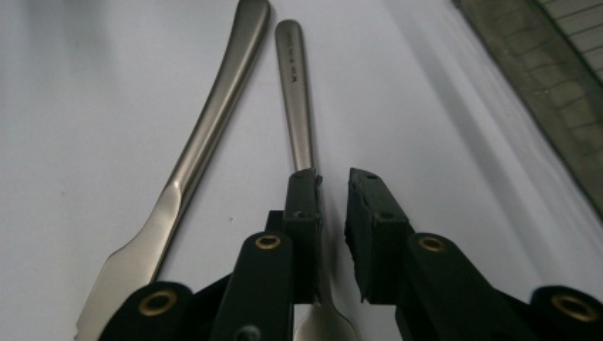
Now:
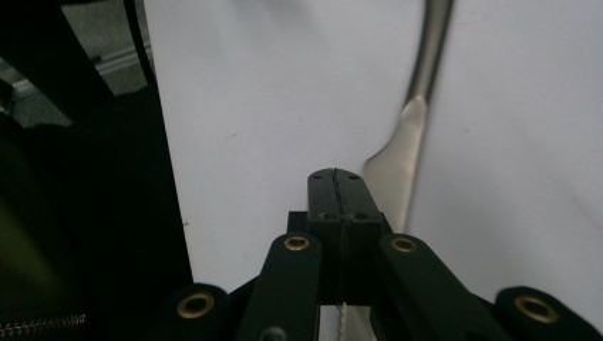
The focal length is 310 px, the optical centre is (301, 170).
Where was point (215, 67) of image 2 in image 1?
out of view
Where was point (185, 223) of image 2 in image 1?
out of view
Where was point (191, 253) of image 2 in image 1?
out of view
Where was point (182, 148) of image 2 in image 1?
out of view
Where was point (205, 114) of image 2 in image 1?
out of view
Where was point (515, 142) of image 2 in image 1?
hidden
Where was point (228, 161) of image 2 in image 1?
out of view
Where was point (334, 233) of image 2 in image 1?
on the gripper
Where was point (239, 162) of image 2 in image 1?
out of view
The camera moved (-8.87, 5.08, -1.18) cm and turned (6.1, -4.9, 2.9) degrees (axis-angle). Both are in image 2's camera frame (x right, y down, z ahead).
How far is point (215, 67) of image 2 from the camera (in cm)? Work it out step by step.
In image 1: out of view, so can't triangulate
Depth: about 17.4 cm
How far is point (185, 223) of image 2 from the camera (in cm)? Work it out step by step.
In image 1: out of view, so can't triangulate
Depth: about 13.7 cm
